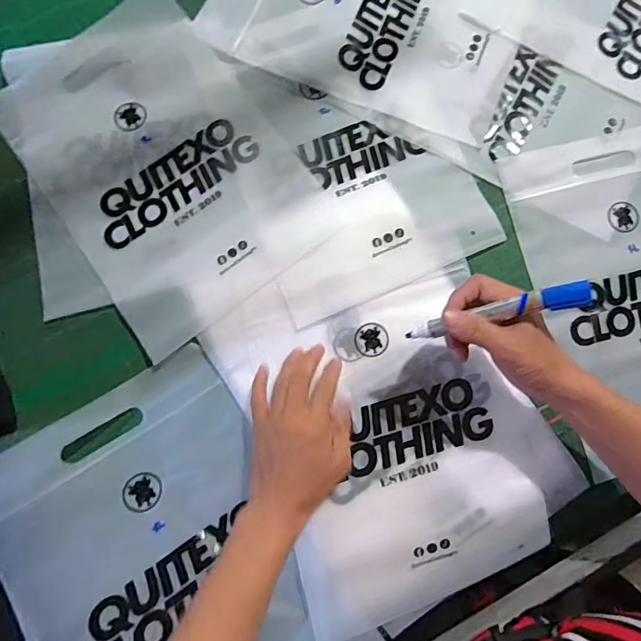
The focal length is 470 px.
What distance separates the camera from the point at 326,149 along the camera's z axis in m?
0.546

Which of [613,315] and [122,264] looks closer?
[613,315]

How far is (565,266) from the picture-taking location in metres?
0.490

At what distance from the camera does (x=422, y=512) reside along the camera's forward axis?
1.563 feet

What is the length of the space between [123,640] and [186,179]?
456 millimetres

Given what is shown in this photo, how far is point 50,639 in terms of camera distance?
1.575 ft

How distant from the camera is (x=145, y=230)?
0.563 meters

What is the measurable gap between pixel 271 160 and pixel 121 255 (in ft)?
0.641

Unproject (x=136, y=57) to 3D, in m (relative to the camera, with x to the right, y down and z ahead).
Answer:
(-0.210, -0.313, 0.582)

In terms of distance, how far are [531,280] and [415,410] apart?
0.193 meters

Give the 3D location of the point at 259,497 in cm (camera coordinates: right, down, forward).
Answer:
(-4.8, 15.3, 44.2)

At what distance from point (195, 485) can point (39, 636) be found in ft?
0.542

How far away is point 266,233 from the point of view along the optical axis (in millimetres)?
529

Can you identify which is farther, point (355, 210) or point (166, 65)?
point (166, 65)

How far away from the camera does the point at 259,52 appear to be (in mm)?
567

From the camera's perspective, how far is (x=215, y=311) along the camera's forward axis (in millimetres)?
526

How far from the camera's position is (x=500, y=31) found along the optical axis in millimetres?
533

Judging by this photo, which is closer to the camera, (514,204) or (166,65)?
(514,204)

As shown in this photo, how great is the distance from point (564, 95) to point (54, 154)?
602 mm

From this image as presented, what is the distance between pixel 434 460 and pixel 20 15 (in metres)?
0.766

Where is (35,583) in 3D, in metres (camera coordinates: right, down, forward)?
(-0.249, 0.234, 0.494)
